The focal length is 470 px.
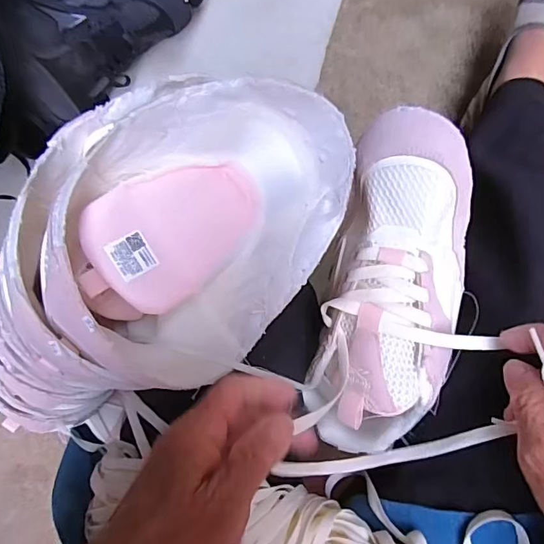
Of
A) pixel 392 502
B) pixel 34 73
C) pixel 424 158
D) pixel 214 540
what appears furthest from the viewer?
pixel 34 73

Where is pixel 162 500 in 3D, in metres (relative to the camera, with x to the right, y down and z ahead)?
(-0.050, 0.106, 0.202)

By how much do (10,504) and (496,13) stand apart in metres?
1.01

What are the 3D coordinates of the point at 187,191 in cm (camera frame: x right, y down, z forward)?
(-5.6, -4.9, 31.0)

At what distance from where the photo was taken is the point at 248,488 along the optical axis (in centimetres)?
21.7

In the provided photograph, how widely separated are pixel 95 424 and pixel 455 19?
2.257ft

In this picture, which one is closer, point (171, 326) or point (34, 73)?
point (171, 326)

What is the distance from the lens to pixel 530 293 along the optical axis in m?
0.33

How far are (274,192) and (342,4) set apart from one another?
494mm

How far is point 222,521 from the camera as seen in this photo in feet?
0.67

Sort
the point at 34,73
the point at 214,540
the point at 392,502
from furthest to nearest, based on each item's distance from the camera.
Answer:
the point at 34,73 > the point at 392,502 > the point at 214,540

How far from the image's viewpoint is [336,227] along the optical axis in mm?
302

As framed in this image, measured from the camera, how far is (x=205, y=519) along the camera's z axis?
0.662ft

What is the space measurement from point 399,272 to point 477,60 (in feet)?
1.65

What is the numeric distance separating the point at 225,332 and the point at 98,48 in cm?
46.5

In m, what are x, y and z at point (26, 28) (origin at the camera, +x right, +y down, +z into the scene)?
(-0.295, -0.286, 0.585)

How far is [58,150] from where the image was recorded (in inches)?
11.03

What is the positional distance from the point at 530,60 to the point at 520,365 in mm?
417

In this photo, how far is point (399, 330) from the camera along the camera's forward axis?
28.6 centimetres

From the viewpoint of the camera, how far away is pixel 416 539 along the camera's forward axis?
282 millimetres

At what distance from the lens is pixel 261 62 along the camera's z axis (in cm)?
69.9

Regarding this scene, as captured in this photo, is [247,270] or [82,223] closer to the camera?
[82,223]

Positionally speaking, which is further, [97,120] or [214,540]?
[97,120]
